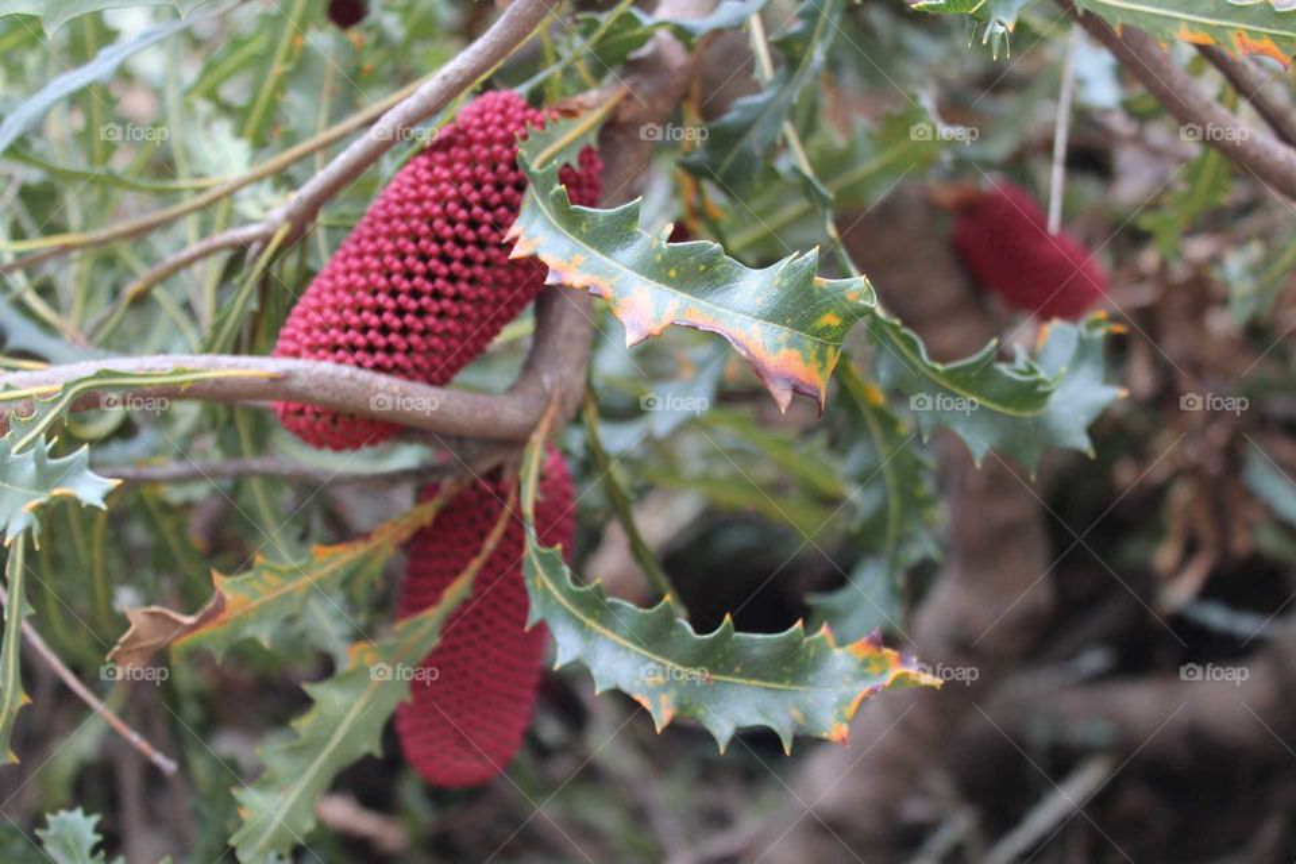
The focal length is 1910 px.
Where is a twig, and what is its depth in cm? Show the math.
Location: (1063, 135)
Endpoints: (1052, 232), (1073, 27)
Size in the image = √((1073 − 1052)² + (232 − 27)²) = 206 px
True size ≈ 10.0 cm
Distance from the camera = focal length × true size / size in the image = 1910 × 10.0 / 206 = 92.7 cm
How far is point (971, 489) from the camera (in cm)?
114.4
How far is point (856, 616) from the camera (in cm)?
85.8
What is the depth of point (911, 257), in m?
1.15
